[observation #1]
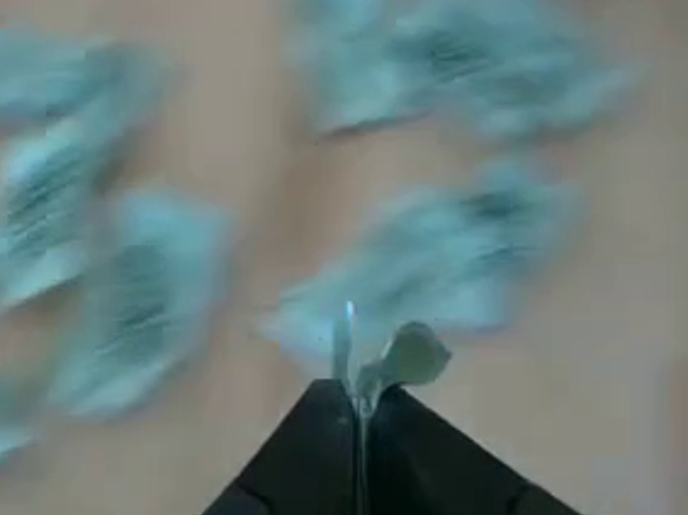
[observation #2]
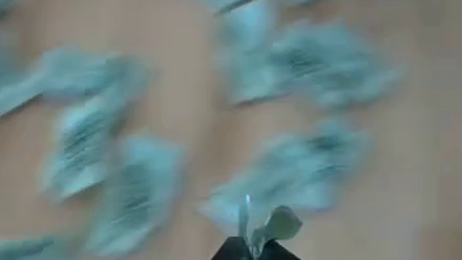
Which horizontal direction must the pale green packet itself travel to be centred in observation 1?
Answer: right
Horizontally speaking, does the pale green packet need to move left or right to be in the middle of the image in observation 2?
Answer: right
